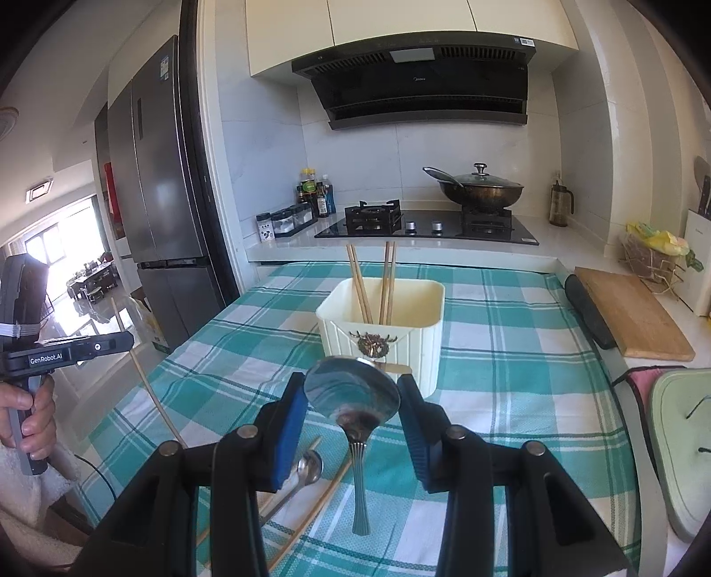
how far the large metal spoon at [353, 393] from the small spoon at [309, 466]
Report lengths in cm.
22.5 cm.
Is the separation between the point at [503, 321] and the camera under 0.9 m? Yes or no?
Yes.
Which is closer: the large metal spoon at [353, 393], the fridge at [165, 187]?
The large metal spoon.
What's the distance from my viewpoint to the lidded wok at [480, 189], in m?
0.727 m.
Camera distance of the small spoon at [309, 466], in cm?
27.0 cm.
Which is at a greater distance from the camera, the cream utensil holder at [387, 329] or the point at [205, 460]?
The cream utensil holder at [387, 329].
